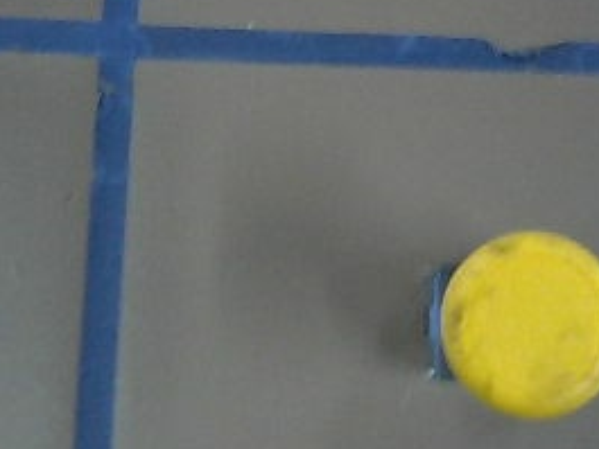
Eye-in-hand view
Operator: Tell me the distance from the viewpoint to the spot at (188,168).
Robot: approx. 29.8 centimeters
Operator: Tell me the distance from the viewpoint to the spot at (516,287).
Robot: approx. 20.8 centimeters
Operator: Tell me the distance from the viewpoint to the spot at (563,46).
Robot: approx. 29.5 centimeters
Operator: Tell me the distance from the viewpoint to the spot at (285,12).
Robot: approx. 30.0 centimeters
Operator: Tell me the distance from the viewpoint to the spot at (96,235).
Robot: approx. 29.8 centimeters
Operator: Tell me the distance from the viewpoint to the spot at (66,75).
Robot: approx. 30.2 centimeters
